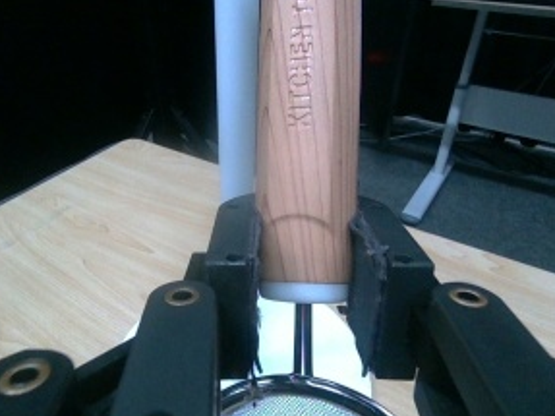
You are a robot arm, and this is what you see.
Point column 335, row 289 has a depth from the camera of 0.095 meters.
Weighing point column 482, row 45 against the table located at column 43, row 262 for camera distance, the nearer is the table located at column 43, row 262.
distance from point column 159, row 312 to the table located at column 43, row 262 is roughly 0.456 meters
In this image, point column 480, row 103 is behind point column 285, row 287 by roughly 1.432 meters.
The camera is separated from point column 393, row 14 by 1.716 meters.
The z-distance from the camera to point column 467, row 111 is 1.565 meters.
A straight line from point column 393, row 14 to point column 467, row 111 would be 0.505 meters long.
